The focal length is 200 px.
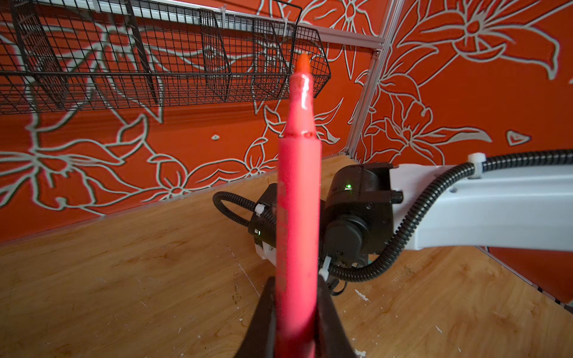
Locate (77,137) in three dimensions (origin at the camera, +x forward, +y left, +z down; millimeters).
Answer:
(391, 418, -64)

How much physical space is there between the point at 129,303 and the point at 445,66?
903 mm

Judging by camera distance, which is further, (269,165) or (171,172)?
(269,165)

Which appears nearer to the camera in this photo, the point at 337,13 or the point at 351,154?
the point at 337,13

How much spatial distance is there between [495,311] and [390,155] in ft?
1.616

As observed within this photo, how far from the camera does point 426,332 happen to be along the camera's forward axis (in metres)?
0.359

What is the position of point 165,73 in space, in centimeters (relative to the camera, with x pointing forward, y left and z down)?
(27.0, 17.0, -12.4)

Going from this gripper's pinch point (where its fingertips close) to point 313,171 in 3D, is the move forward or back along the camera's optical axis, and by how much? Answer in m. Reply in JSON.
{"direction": "back", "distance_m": 0.029}

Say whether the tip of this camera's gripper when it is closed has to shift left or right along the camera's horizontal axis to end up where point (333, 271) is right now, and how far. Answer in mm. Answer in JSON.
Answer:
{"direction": "right", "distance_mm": 42}

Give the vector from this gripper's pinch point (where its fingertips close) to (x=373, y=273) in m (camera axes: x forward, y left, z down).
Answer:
(0.072, -0.069, 0.027)

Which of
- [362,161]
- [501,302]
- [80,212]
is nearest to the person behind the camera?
[501,302]

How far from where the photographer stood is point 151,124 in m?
0.450

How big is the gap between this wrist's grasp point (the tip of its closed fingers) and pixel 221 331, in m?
0.317

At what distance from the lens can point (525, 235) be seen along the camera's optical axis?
143mm

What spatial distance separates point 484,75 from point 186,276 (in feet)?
2.715

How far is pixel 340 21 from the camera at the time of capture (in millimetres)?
574

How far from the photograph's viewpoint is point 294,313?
0.217 feet

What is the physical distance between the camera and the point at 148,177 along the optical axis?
1.643 ft

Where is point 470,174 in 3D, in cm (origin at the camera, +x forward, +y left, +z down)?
(15.4, -13.8, 0.2)

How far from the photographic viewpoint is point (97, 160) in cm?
42.7

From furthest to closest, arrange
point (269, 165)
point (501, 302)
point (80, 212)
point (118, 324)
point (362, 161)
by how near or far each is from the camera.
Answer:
point (362, 161)
point (269, 165)
point (80, 212)
point (501, 302)
point (118, 324)

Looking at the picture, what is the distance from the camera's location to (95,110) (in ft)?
1.270

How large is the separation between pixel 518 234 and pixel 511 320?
43.5 centimetres

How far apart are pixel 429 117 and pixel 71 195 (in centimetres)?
95.9

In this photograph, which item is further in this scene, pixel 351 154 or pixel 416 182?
pixel 351 154

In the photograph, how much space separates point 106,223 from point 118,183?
85 millimetres

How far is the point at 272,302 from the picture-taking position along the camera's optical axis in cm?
6.9
